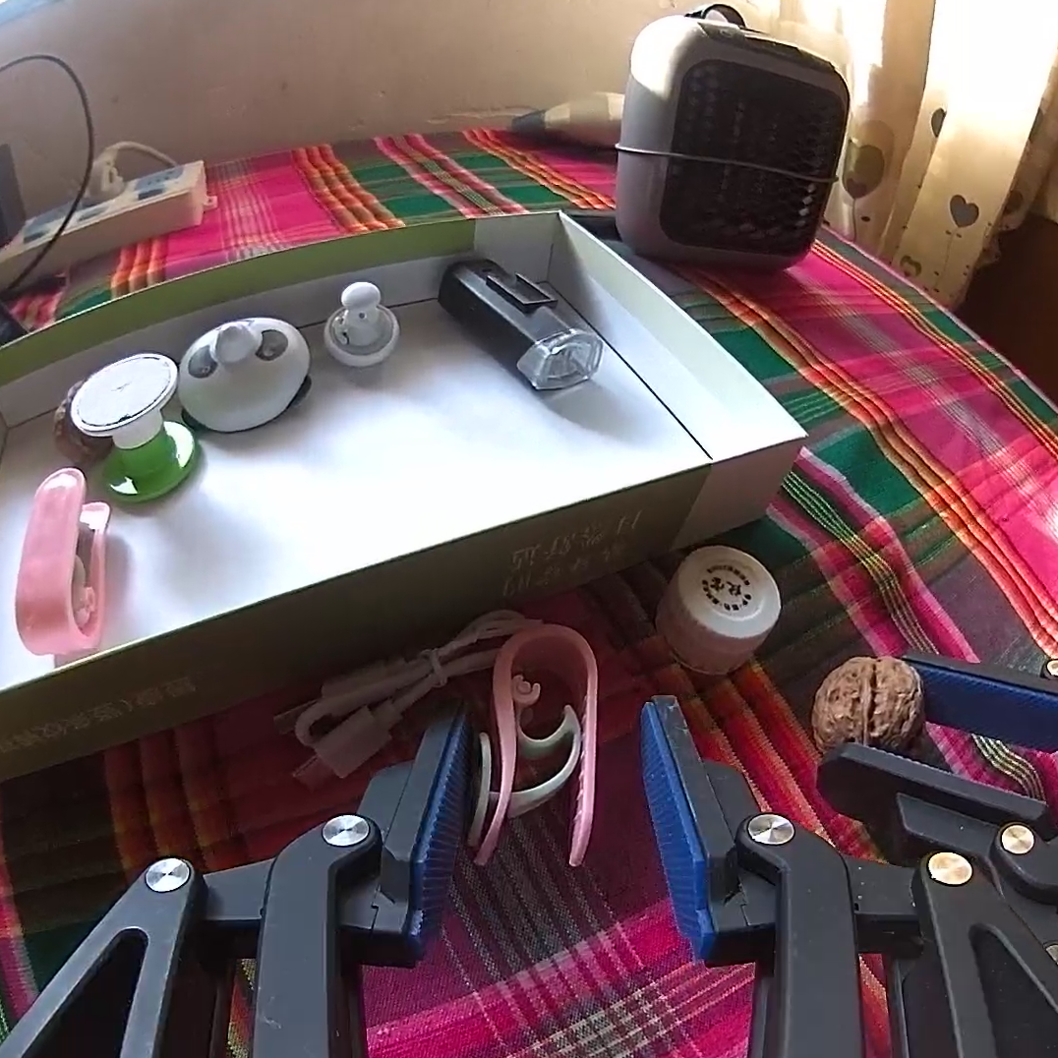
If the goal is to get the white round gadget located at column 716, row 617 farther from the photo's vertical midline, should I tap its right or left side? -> Left
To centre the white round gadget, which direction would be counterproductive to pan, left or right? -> Left
